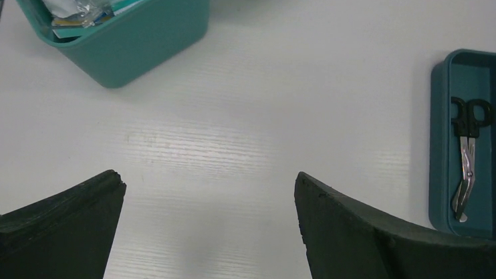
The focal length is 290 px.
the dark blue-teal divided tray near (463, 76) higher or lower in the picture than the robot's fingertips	higher
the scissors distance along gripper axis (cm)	15.5
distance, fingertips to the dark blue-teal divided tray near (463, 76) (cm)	38.4
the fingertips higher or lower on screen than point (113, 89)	lower
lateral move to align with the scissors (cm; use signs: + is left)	-30.2
